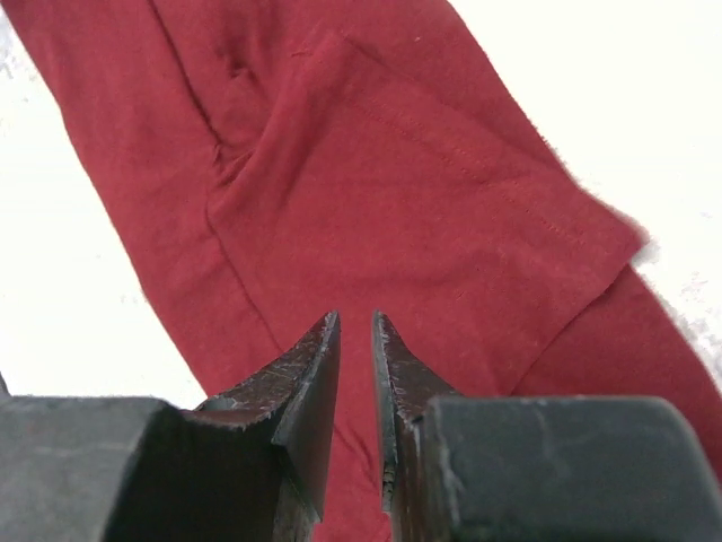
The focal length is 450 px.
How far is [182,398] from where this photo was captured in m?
0.297

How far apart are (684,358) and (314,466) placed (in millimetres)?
149

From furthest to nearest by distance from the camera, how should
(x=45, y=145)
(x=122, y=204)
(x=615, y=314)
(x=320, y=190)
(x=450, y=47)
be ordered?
(x=45, y=145) → (x=122, y=204) → (x=320, y=190) → (x=450, y=47) → (x=615, y=314)

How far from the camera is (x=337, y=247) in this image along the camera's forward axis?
217 millimetres

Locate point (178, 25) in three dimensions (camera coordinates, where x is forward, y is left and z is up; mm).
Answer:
(263, 114, 146)

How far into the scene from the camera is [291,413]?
0.230 ft

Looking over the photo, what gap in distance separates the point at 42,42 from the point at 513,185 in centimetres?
33.7

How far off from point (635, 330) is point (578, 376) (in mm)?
29

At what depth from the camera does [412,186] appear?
8.08 inches

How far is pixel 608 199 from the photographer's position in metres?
0.186

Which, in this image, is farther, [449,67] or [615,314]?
[449,67]

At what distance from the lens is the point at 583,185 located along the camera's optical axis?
189 mm

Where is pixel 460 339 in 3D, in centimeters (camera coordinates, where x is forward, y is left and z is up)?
(20.0, -4.1, -3.2)

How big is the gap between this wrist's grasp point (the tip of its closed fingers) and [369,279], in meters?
0.065

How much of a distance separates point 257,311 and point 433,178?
0.120 metres

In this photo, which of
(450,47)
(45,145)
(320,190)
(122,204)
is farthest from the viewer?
(45,145)

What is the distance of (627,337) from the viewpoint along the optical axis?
0.563ft

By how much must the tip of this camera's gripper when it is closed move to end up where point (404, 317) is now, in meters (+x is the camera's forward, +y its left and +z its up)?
(0.059, -0.022, -0.005)

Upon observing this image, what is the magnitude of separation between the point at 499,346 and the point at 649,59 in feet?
0.431

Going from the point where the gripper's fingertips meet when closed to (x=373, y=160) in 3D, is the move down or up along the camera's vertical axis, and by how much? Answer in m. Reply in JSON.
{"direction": "up", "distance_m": 0.069}

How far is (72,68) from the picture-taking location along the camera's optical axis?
0.974 feet

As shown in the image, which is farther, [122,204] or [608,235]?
[122,204]

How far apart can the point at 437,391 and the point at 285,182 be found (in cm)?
16.7

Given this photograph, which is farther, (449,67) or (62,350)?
(62,350)

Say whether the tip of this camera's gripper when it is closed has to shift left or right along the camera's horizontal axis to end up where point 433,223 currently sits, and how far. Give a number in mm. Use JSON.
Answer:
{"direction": "right", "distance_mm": 34}

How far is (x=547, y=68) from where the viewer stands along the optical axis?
19.0 centimetres

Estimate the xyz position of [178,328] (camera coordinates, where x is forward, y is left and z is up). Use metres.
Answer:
(0.267, 0.115, -0.036)
